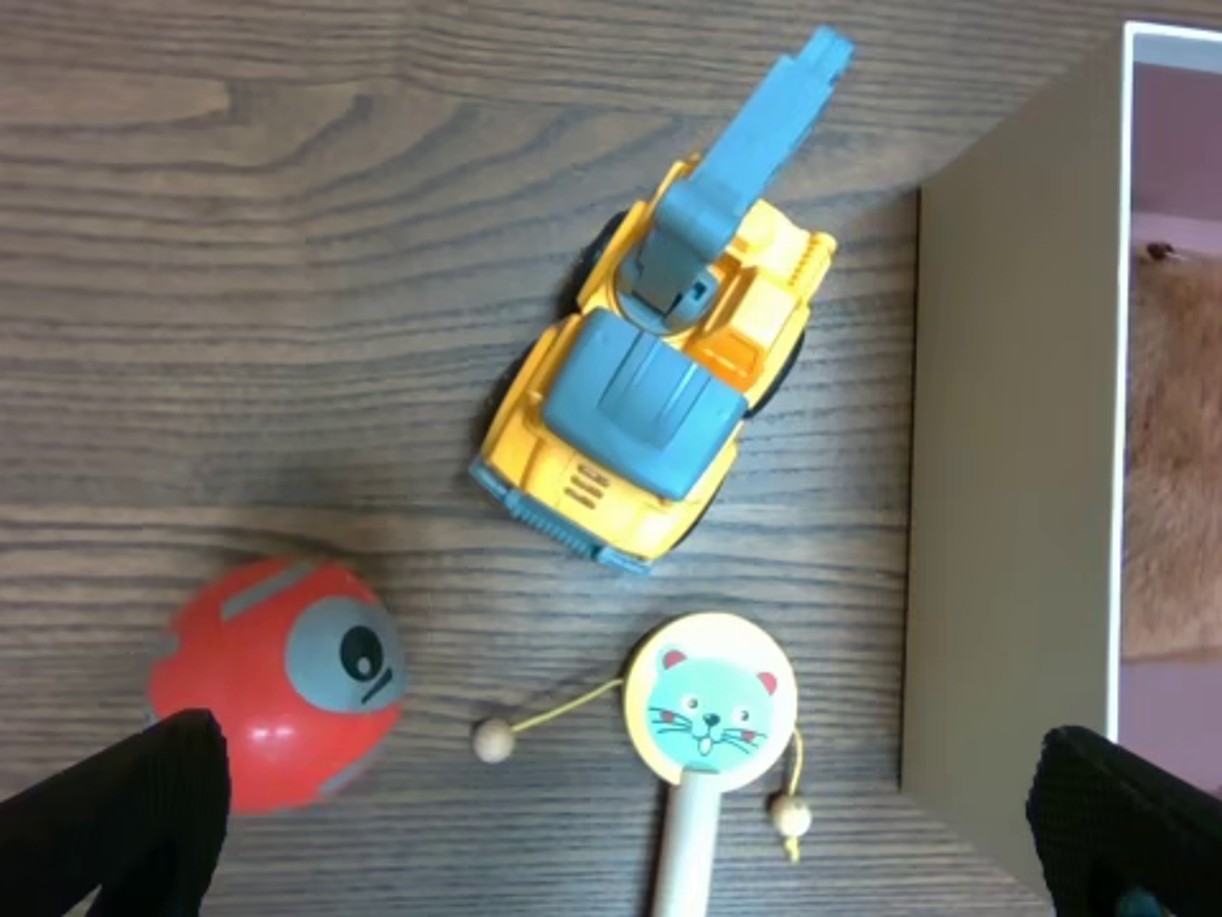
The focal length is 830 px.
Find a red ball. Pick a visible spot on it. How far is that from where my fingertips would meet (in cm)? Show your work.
Where the fingertips would meet: at (625, 753), depth ≈ 9.5 cm
Red ball: at (283, 661), depth ≈ 17.8 cm
Forward = object depth − fingertip depth = 17.8 − 9.5 = 8.3 cm
Right of the fingertips ≈ -7.5 cm
Down from the fingertips ≈ 0.9 cm
Straight-line distance = √(forward² + right² + down²) = √(8.3² + (-7.5)² + 0.9²) = 11.2 cm
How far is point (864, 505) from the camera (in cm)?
25.7
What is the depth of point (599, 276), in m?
0.208
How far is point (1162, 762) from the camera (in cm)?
26.3
